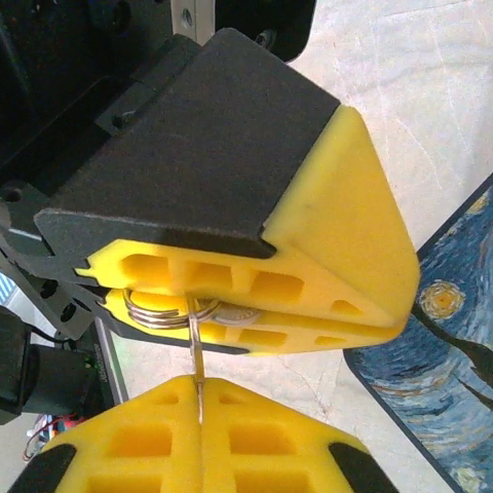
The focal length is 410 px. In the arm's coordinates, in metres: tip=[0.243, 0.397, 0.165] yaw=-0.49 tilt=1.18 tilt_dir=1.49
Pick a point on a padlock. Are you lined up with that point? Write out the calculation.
Padlock: at (163, 308)
Where the gripper would land if it went straight down: (355, 431)
Gap right in the picture: about 0.008 m, ignoring height (the point only appears left of the landing spot because of the viewpoint)
Gap up in the picture: about 0.015 m
Picture right, in the arm's axes = (cos(yaw), sin(yaw)) = (cos(-0.49), sin(-0.49)) = (0.882, -0.471)
Picture up, in the arm's axes = (-sin(yaw), cos(yaw)) = (0.471, 0.882)
Move = gap right * picture right + gap up * picture up = 0.008 * (0.882, -0.471) + 0.015 * (0.471, 0.882) = (0.014, 0.009) m
Goal = tip + move = (0.243, 0.397) + (0.014, 0.009) = (0.257, 0.406) m
Distance to move = sqrt(0.014^2 + 0.009^2) = 0.017 m
Lined up (within 0.02 m)? 0.017 < 0.02, so yes
